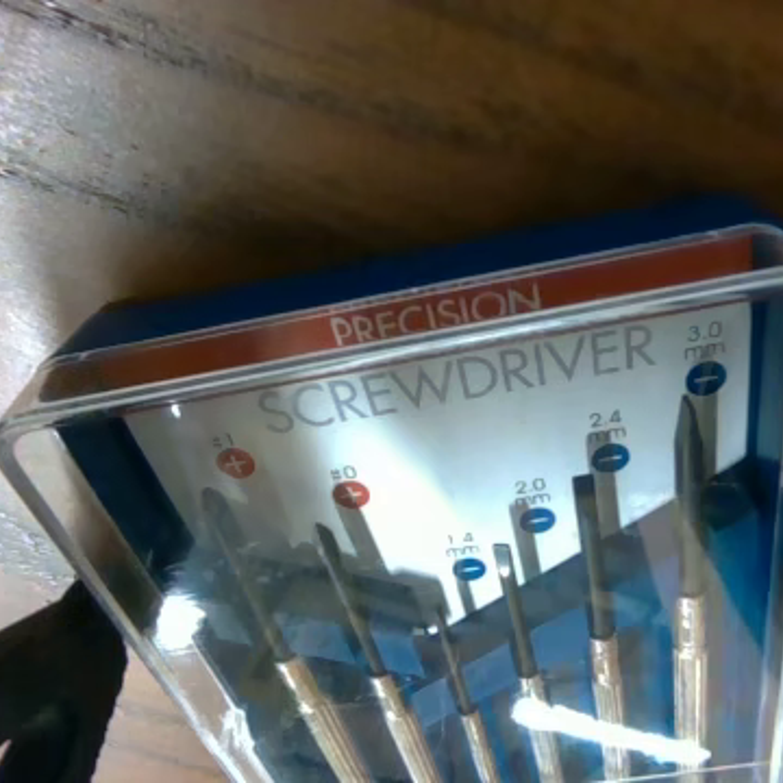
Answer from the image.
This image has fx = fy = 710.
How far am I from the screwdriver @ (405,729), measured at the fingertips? 12 mm
